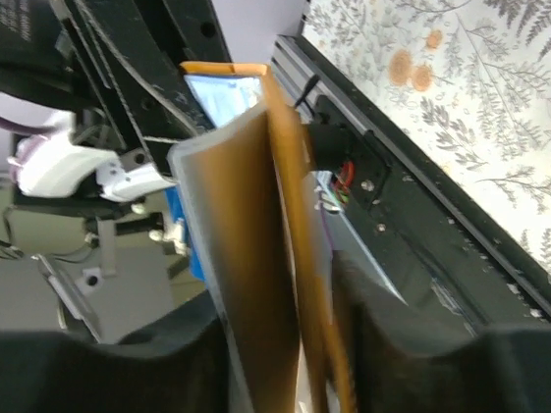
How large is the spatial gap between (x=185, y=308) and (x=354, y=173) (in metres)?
0.480

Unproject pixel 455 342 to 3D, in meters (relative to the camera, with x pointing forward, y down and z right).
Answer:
(0.064, 0.021, 0.028)

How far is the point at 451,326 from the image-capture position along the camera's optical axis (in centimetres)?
41.0

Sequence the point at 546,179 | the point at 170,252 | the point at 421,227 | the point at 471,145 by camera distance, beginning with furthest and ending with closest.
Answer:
the point at 170,252 → the point at 421,227 → the point at 471,145 → the point at 546,179

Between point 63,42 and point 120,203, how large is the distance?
33.5cm

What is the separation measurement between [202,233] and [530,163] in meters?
0.334

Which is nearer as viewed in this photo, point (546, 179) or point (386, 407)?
point (386, 407)

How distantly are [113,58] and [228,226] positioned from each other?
15.5cm

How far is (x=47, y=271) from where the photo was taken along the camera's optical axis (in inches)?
27.91

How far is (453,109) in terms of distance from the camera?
40.2cm

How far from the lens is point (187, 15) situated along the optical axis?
19.4 centimetres

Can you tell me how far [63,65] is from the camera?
0.268m

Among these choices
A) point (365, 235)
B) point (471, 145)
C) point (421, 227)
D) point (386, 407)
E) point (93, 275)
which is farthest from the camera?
point (93, 275)

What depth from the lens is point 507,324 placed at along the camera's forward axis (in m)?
0.357

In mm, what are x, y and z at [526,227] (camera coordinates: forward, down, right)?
(336, 17, 207)

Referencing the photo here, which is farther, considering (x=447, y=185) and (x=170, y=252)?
(x=170, y=252)

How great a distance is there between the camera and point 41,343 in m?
0.036

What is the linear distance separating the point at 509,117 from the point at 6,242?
929mm

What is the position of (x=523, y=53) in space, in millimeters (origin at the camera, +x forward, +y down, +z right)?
(332, -125, 201)

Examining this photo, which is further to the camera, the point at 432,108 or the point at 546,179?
the point at 432,108

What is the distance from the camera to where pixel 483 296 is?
37.9cm

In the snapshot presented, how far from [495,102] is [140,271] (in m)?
2.571

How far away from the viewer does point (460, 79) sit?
0.394 metres
